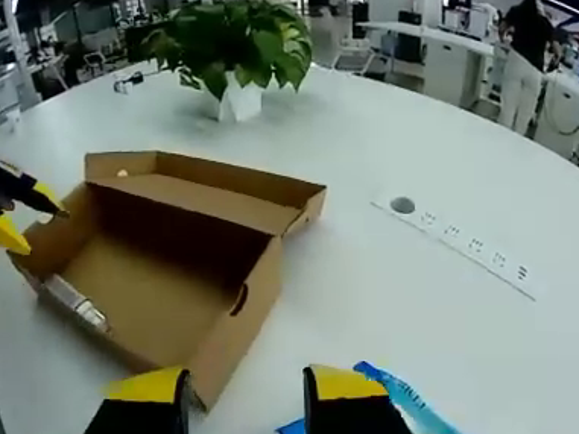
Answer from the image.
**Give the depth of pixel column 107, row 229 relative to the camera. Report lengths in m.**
Approximately 0.415 m.

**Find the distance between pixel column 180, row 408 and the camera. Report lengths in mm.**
Approximately 74 mm.

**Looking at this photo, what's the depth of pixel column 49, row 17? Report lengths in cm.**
Approximately 354.6 cm.

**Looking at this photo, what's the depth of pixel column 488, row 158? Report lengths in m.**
Approximately 0.596 m.

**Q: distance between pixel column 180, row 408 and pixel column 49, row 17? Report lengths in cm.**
Approximately 637.5 cm.

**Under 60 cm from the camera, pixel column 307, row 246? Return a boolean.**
True

